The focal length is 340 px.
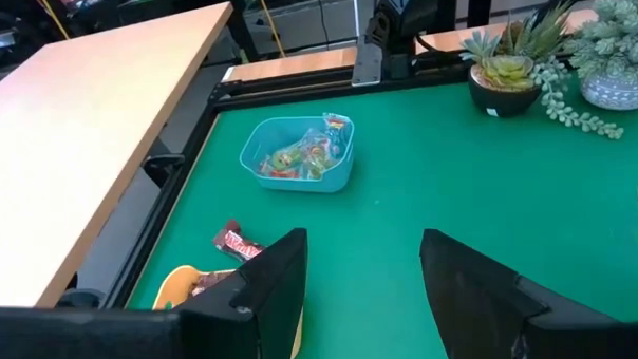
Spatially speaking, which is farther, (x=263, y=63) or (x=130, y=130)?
(x=263, y=63)

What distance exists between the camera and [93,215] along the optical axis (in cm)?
54.7

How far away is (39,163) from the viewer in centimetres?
69.9

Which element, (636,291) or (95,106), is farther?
(95,106)

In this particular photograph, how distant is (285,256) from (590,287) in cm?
36.9

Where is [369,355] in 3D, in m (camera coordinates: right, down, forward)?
(0.049, 0.172, 0.330)

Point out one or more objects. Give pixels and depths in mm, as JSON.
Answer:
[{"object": "teal tray", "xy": [297, 156], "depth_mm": 503}]

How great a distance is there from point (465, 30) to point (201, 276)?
2.103 ft

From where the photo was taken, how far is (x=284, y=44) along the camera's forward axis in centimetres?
251.2

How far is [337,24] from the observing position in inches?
95.75

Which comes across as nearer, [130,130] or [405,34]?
[405,34]

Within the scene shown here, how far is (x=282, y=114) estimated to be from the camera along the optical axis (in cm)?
63.2

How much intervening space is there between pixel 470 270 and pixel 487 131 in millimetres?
465

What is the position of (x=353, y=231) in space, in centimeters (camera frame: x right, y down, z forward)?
(4.3, 6.5, 42.7)

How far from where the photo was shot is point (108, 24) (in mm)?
1961

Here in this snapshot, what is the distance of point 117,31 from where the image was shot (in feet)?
3.818

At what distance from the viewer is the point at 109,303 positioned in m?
0.424

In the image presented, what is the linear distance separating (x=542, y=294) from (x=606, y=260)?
369mm
